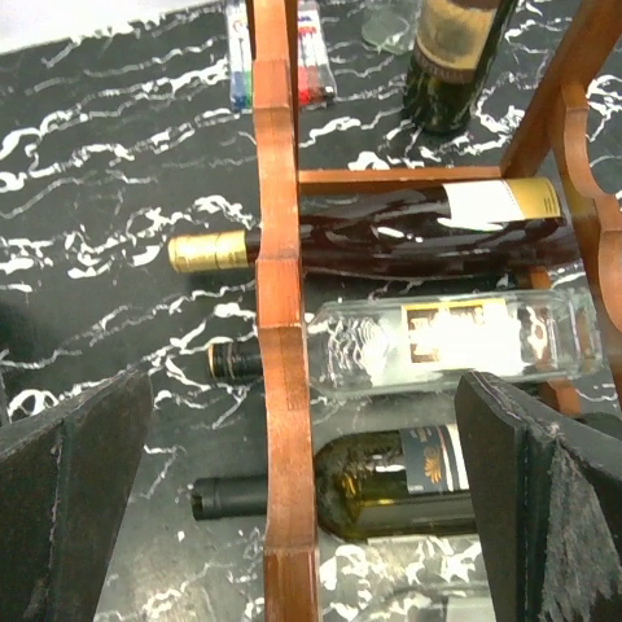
Say the robot moves its gripper 0.12 meters forward in the direction it's pointing. Would the fingertips end up short of where they'd be level with the blue label near (424, 460)?
Options: No | Yes
No
To get the blue label near (424, 460) onto the gold-capped dark bottle near (393, 239), is the required image direction down or up?
Options: up | down
up
Which way must the blue label near (424, 460) move to be centred horizontally in the photo, right or left?
Options: left | right
left
OK, so which way does the gold-capped dark bottle near (393, 239) need to be slid to line up with the gripper, left or right in this view?
Options: right | left
left
